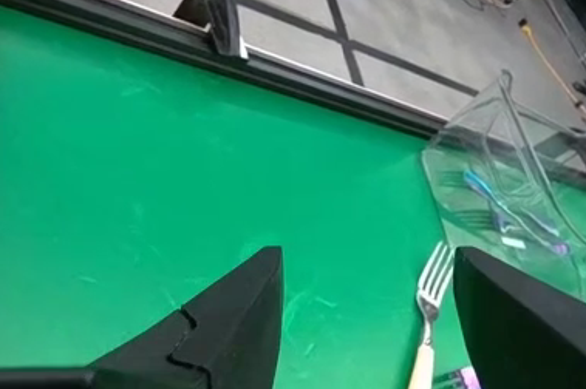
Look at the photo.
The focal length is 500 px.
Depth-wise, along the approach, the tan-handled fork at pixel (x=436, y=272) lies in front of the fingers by 25 centimeters.
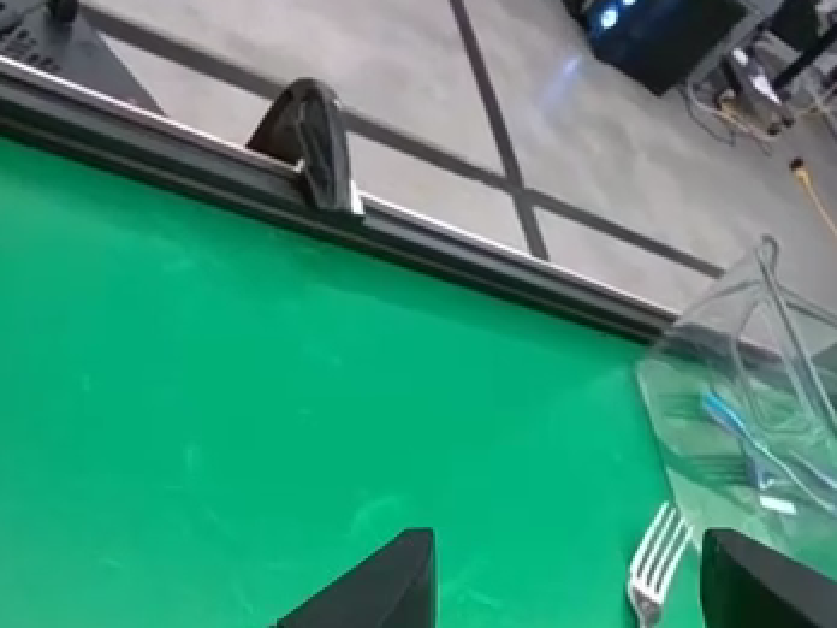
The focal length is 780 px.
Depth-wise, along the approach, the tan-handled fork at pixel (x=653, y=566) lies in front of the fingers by 24 centimeters.
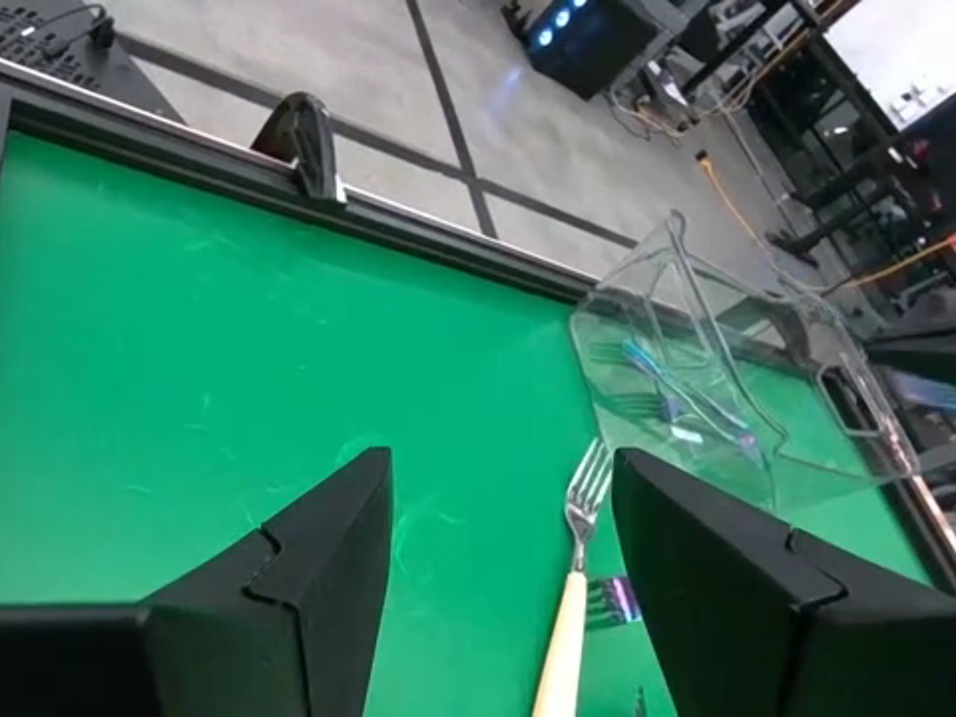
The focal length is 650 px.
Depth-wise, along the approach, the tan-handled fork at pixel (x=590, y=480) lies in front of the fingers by 25 centimeters.
